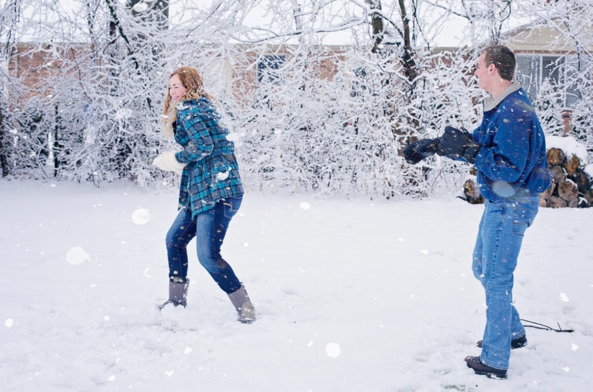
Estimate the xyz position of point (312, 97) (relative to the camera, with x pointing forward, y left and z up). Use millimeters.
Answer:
(9703, -291, 1812)

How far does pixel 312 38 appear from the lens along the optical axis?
373 inches

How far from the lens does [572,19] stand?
32.2 feet

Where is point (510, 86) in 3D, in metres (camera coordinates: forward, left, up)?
(2.69, -1.09, 0.56)

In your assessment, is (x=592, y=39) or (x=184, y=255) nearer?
(x=184, y=255)

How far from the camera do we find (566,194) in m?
8.28

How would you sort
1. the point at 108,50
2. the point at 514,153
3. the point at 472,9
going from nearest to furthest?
the point at 514,153, the point at 472,9, the point at 108,50

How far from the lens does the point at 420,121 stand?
9.20 metres

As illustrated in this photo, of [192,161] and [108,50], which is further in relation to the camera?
[108,50]

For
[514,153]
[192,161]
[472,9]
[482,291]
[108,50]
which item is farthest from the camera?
[108,50]

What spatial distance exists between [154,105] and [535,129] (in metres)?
8.94

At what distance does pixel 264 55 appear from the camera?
36.8ft

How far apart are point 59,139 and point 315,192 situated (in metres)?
6.19

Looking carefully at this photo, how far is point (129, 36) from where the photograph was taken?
10570 millimetres

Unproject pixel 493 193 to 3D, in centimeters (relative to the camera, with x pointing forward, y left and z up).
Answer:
(274, -102, 1)

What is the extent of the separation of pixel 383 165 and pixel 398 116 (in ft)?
2.89

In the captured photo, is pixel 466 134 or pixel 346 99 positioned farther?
pixel 346 99

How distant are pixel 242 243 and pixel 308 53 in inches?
195

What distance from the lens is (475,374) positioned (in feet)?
9.24

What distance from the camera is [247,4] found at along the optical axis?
9.27 m

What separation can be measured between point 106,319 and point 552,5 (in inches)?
371

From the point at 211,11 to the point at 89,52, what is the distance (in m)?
3.32

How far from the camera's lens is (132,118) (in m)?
10.6
